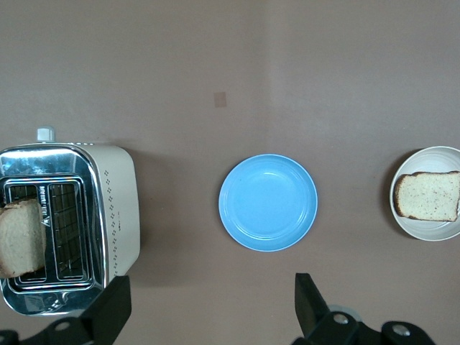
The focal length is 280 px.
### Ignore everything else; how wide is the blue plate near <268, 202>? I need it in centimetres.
About 20.0 centimetres, judging by the image.

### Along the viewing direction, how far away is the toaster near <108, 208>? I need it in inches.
16.1 inches, roughly.

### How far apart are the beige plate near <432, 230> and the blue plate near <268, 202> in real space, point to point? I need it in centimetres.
Around 35.3 centimetres.

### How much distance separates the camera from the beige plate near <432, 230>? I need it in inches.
Maybe 22.9 inches.

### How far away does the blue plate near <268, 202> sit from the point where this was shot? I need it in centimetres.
I'd estimate 57.2 centimetres.

